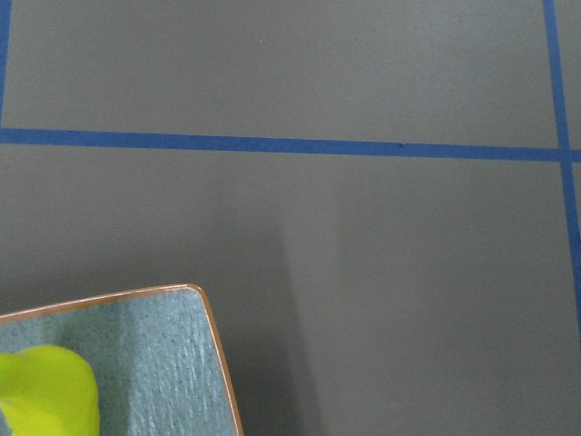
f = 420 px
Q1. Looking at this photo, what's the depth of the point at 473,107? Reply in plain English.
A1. The depth is 321 mm.

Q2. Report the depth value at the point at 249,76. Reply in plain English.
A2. 296 mm, roughly.

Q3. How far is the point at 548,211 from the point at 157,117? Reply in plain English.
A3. They're about 294 mm apart.

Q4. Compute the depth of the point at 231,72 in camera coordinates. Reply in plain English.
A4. Roughly 294 mm from the viewpoint.

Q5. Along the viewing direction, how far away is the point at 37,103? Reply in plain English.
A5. Approximately 271 mm.

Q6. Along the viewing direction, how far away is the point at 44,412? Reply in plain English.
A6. About 178 mm from the camera.

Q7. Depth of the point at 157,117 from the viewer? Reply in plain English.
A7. The camera is 282 mm from the point at 157,117.

